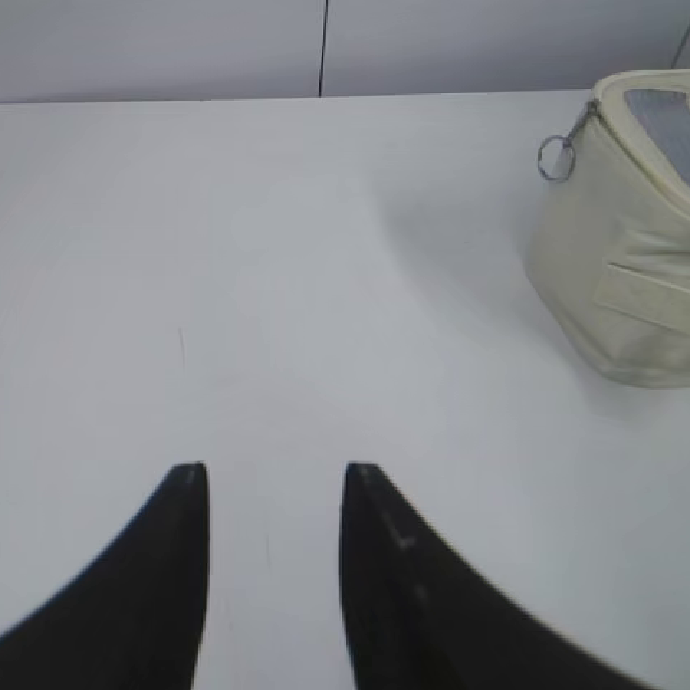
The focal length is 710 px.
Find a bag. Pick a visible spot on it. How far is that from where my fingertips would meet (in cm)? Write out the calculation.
Where the fingertips would meet: at (273, 530), depth ≈ 12.0 cm
Bag: at (638, 245), depth ≈ 38.9 cm
Ahead = object depth - fingertip depth = 38.9 - 12.0 = 26.9 cm
Right of the fingertips ≈ 20.5 cm
Down from the fingertips ≈ -7.7 cm
Distance = sqrt(ahead^2 + right^2 + down^2) = sqrt(26.9^2 + 20.5^2 + (-7.7)^2) = 34.7 cm
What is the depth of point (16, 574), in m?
0.350
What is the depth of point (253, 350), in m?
0.455
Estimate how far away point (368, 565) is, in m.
0.094
